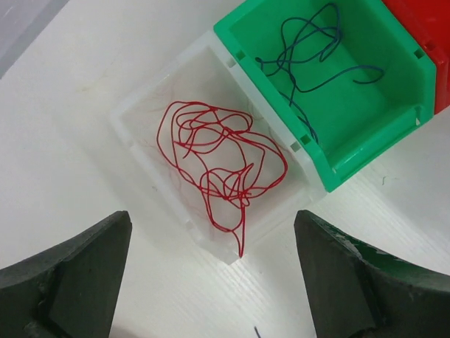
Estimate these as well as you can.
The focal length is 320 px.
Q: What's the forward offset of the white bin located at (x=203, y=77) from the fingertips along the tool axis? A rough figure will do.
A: 8 in.
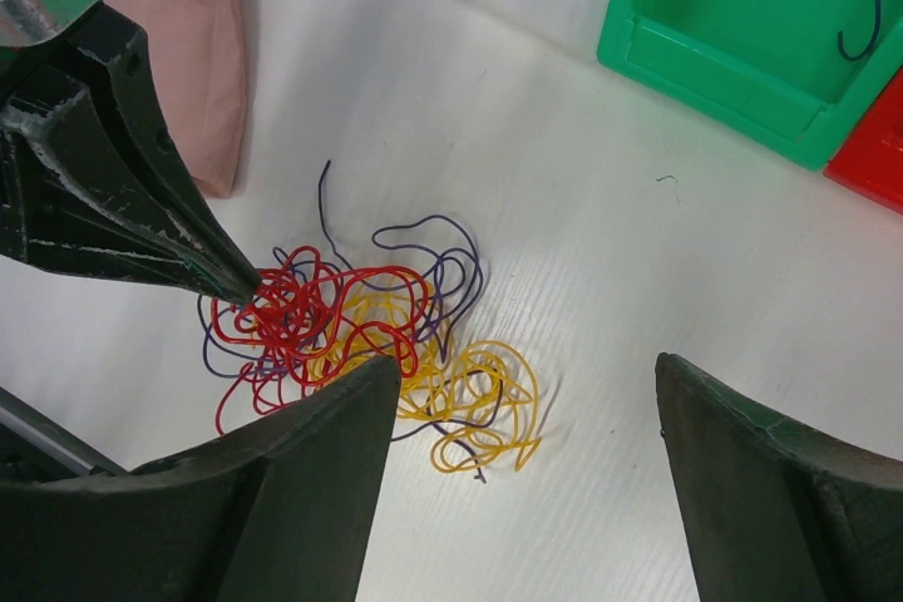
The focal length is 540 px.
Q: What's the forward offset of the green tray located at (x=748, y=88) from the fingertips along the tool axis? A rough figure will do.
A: 6 in.
